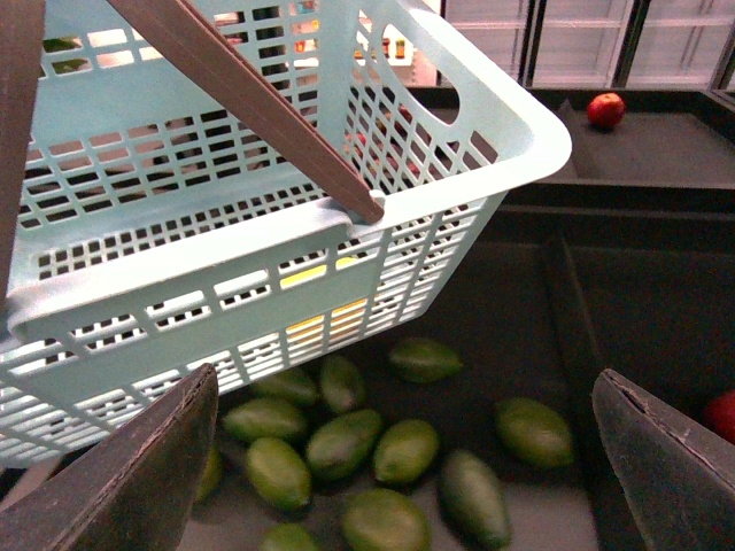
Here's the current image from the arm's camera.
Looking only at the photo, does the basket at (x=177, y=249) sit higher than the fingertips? yes
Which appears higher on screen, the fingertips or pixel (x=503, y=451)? the fingertips
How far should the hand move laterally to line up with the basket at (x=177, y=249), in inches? 3 left
